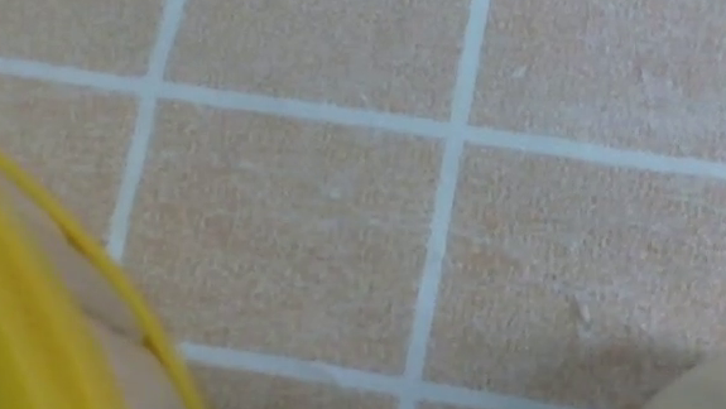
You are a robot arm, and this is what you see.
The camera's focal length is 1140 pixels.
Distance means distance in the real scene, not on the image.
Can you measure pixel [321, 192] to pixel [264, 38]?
roughly 2.8 centimetres
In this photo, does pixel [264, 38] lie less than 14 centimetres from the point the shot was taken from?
nope
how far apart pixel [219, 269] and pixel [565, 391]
roughly 5.5 centimetres
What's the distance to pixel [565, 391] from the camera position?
roughly 16.3 centimetres
